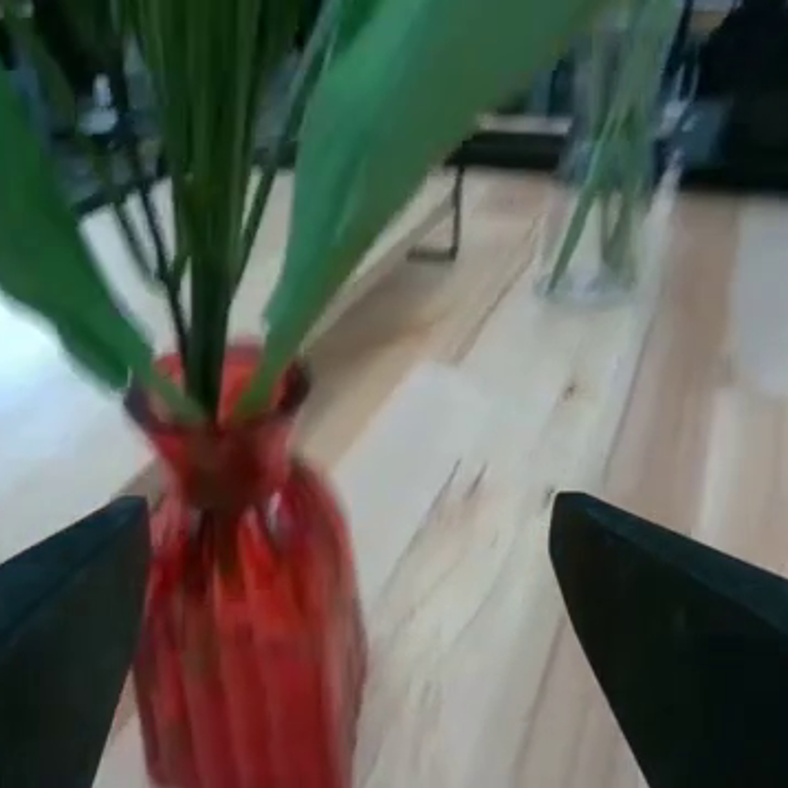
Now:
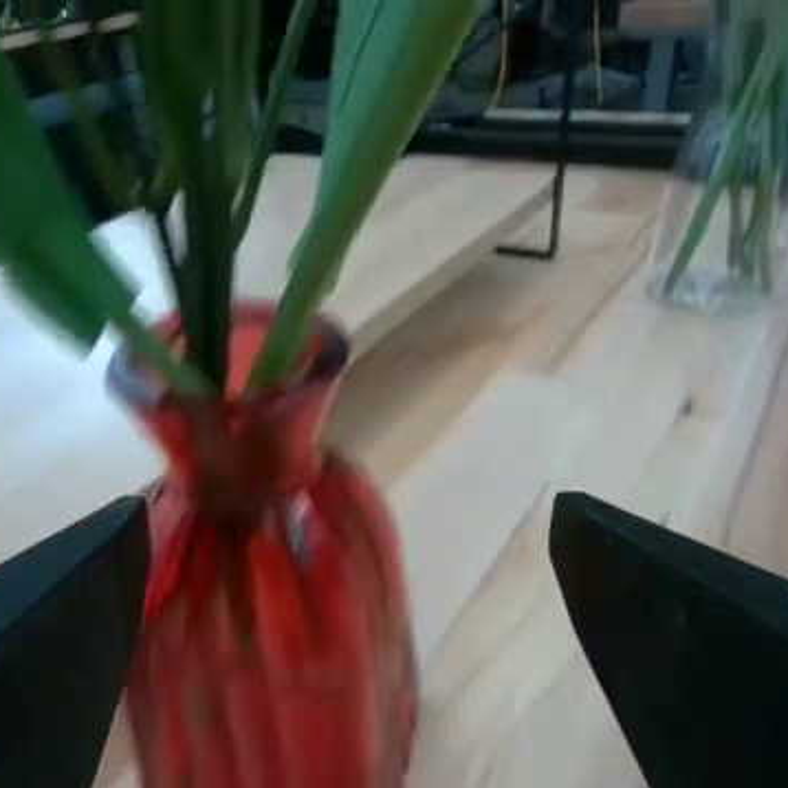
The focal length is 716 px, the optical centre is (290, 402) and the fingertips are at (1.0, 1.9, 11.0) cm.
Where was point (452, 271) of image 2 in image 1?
[371, 279]
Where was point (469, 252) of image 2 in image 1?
[385, 261]
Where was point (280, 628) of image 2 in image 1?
[263, 603]
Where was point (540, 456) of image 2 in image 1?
[452, 436]
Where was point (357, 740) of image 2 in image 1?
[327, 692]
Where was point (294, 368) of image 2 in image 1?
[272, 398]
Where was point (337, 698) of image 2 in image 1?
[311, 657]
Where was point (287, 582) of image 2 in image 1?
[267, 566]
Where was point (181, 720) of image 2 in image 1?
[180, 682]
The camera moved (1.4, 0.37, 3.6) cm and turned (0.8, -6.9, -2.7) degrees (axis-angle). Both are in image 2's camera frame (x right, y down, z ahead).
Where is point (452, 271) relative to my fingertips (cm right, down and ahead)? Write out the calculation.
In image 1: (371, 279)
Lens distortion: small
With the camera's turn undone = (371, 279) rotated by (-0.8, 6.9, 2.7) degrees = (465, 293)
Disparity in y = 293 - 271 = 22 px
Pixels from centre = 293 - 402 = -109 px
Depth = (focal length * move down - pixels from centre * move ahead) / disparity = (716 * 0.37 - (-109) * 3.6) / 22 = (264.92 - (-392.4)) / 22 = 657.32 / 22 = 29.9 cm
Right of the camera = (x - centre x) * depth / focal length = (452 - 290) * 29.9 / 716 = 6.8 cm
Down from the camera = (y - centre y) * depth / focal length = (271 - 402) * 29.9 / 716 = -5.5 cm
Offset = (right, down, depth) - fingertips = (6.8, -5.5, 29.9) - (1.0, 1.9, 11.0) = (5.8, -7.4, 18.9) cm
Would closing now pinch that exact spot? no
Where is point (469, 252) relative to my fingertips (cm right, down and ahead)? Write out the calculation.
In image 1: (385, 261)
Lens distortion: small
With the camera's turn undone = (385, 261) rotated by (-0.8, 6.9, 2.7) degrees = (481, 275)
Disparity in y = 275 - 252 = 23 px
Pixels from centre = 275 - 402 = -127 px
Depth = (focal length * move down - pixels from centre * move ahead) / disparity = (716 * 0.37 - (-127) * 3.6) / 23 = (264.92 - (-457.2)) / 23 = 722.12 / 23 = 31.4 cm
Right of the camera = (x - centre x) * depth / focal length = (469 - 290) * 31.4 / 716 = 7.8 cm
Down from the camera = (y - centre y) * depth / focal length = (252 - 402) * 31.4 / 716 = -6.6 cm
Offset = (right, down, depth) - fingertips = (7.8, -6.6, 31.4) - (1.0, 1.9, 11.0) = (6.8, -8.5, 20.4) cm
Would closing now pinch that exact spot? no
